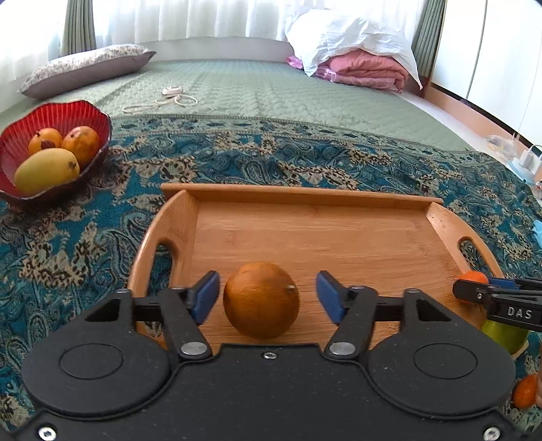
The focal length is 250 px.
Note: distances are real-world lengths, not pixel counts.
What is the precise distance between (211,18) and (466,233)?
152.3 centimetres

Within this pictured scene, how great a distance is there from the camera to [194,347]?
0.06 m

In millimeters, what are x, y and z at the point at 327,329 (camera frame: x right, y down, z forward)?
(44, 88, 175)

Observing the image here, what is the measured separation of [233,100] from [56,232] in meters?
0.53

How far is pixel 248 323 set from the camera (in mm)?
130

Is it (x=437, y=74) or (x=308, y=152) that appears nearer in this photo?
(x=308, y=152)

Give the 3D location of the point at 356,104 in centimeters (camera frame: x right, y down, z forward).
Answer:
(29.9, -37.1, 77.6)

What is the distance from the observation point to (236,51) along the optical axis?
4.149 feet

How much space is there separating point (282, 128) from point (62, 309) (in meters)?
0.46

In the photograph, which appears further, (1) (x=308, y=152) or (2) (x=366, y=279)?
(1) (x=308, y=152)

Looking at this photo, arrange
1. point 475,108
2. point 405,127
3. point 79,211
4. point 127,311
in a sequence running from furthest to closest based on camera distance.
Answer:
point 475,108 → point 405,127 → point 79,211 → point 127,311

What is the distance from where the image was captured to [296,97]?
2.353ft

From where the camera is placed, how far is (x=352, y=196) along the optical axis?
0.935 ft

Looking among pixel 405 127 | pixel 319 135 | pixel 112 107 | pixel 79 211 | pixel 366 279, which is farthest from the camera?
pixel 405 127

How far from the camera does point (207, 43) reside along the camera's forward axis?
120.2 centimetres

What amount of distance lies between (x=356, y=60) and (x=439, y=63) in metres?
0.70

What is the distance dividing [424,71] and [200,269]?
179.0cm

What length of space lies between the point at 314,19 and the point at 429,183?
3.766 feet

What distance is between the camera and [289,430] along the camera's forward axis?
3.5cm

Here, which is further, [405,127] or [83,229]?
[405,127]

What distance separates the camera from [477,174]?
0.48 metres

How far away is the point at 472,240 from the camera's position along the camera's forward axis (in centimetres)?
23.7

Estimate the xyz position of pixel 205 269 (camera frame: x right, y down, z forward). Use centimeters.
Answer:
(-5.4, 4.7, 20.3)
